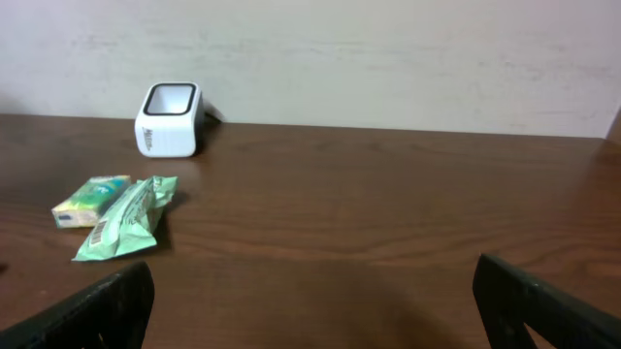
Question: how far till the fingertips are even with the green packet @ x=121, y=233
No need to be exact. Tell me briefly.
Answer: 7 inches along the approach axis.

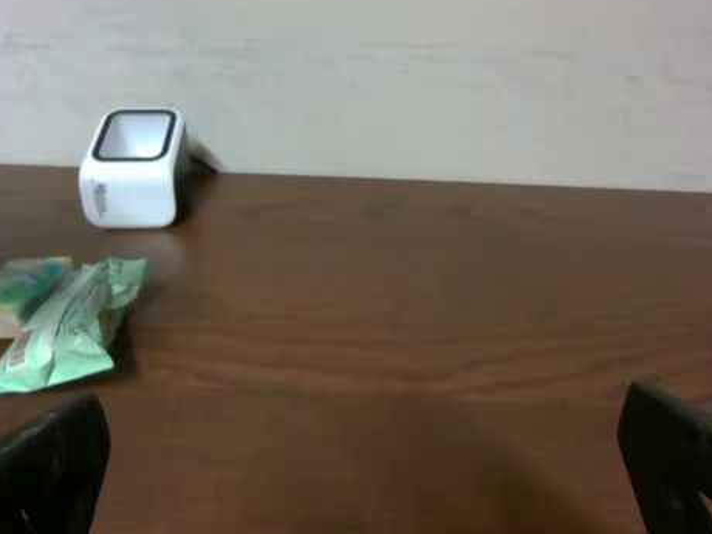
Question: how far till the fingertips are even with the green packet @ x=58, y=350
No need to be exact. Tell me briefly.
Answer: 7 inches along the approach axis.

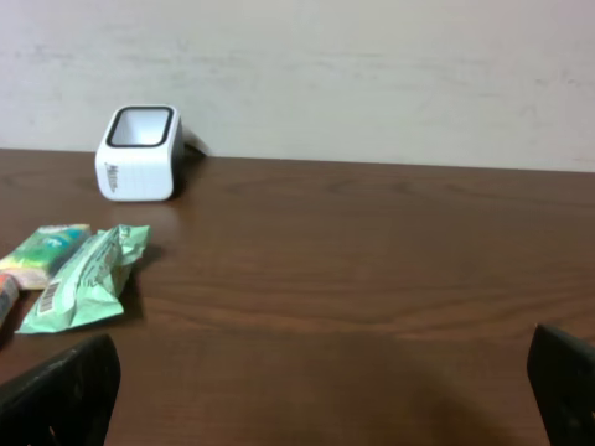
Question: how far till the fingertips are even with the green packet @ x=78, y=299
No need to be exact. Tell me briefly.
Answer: 7 inches along the approach axis.

